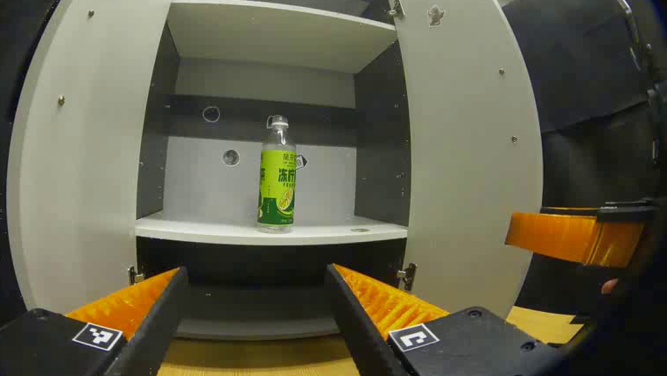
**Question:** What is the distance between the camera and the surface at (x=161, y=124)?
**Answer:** About 0.47 m

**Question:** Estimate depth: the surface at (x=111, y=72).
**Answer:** About 0.19 m

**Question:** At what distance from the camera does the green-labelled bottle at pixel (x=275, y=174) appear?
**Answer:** About 0.42 m

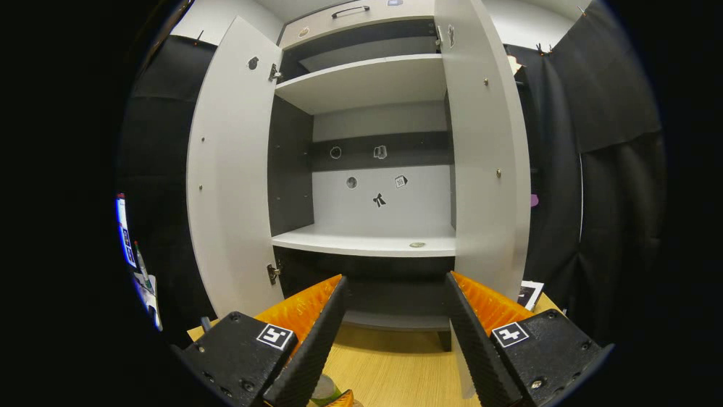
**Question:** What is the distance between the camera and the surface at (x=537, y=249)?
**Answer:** About 0.86 m

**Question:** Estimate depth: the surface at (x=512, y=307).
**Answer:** About 0.09 m

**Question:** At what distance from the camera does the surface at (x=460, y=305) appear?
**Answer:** About 0.11 m

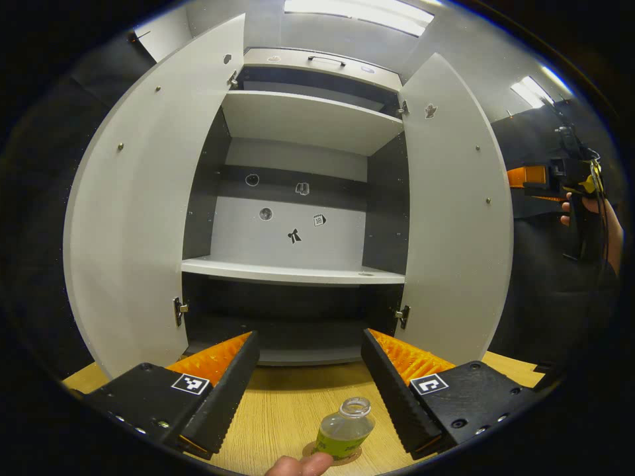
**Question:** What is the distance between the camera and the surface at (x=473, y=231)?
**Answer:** About 0.26 m

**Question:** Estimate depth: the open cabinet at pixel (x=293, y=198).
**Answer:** About 0.62 m

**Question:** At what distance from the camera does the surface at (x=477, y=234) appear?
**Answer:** About 0.25 m

